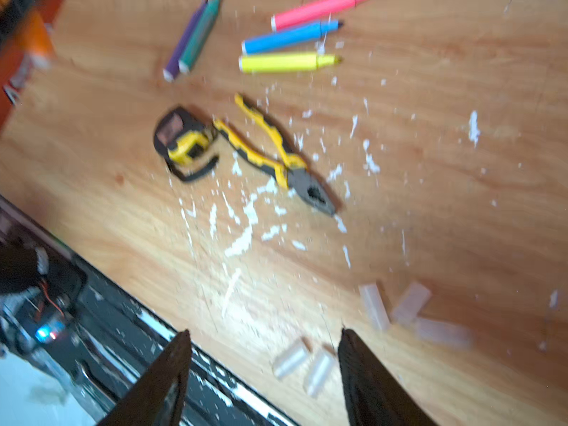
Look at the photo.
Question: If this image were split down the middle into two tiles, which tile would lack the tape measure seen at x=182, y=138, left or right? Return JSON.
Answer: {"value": "right"}

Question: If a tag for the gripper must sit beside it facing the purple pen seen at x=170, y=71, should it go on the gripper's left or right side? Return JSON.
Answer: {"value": "left"}

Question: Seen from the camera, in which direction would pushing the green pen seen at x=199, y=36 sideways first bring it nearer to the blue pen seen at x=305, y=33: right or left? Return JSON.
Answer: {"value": "right"}

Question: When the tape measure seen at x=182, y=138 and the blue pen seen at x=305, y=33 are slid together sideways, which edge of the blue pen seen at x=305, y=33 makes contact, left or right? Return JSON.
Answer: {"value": "left"}

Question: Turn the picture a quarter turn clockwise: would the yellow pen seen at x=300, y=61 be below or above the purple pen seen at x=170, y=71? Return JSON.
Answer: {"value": "below"}

